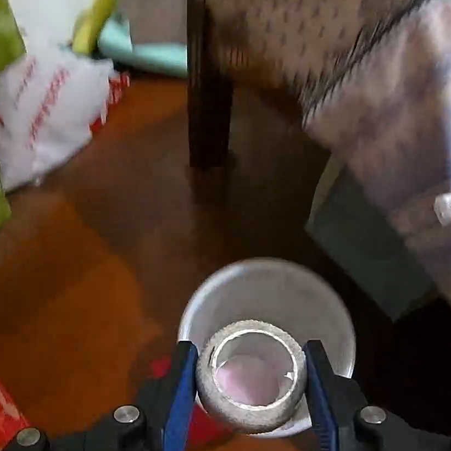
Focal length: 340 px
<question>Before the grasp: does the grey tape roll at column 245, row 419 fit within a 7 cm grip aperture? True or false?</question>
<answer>True.</answer>
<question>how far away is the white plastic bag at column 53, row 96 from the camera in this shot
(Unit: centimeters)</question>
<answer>It's about 49.1 cm away.</answer>
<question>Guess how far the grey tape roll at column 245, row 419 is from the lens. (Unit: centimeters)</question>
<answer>9.6 cm or so.</answer>
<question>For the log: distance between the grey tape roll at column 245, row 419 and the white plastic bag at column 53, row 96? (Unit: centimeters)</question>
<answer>64.9 cm or so.</answer>
